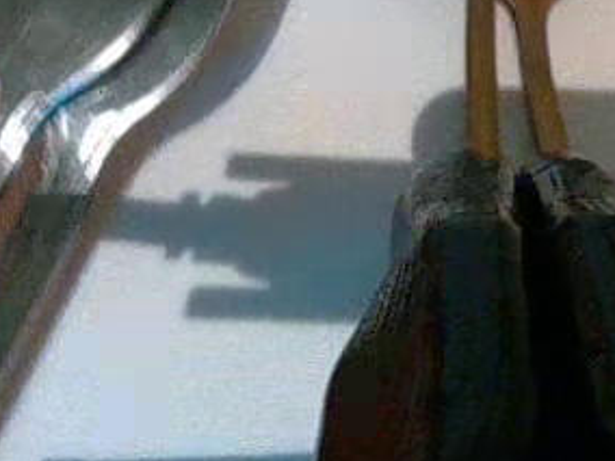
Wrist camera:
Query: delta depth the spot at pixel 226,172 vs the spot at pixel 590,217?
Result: My estimate is 4.0 centimeters.
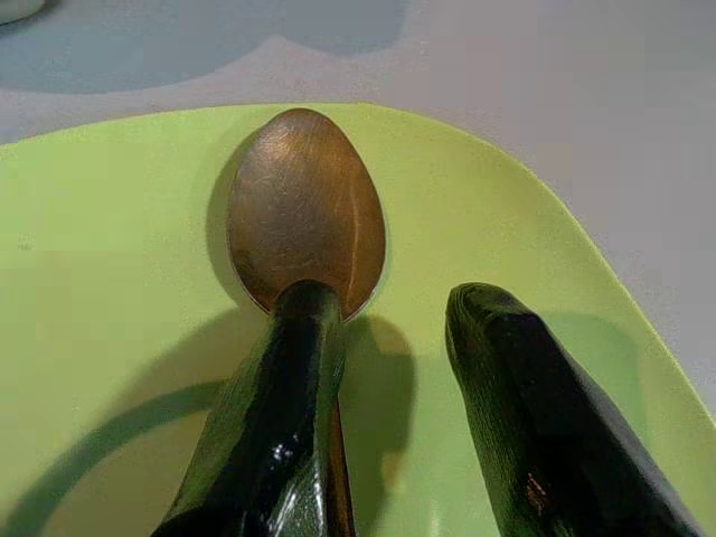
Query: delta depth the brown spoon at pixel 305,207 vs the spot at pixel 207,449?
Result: My estimate is 5.4 centimeters.
